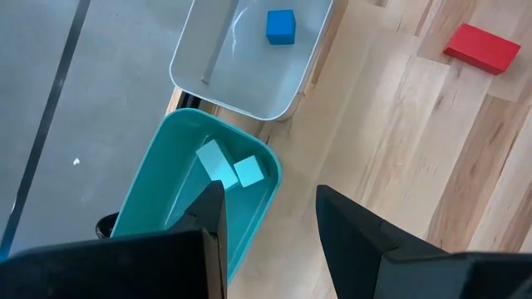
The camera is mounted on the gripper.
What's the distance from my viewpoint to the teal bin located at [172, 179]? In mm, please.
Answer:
~350 millimeters
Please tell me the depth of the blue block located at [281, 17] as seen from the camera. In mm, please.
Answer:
~310 millimeters
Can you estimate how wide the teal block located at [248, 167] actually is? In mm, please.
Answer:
~30 millimeters
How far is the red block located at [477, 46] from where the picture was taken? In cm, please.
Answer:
~28.0 centimeters
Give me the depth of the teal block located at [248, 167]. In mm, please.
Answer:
~316 millimeters
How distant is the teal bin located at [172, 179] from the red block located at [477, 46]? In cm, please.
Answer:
~38.1 centimeters
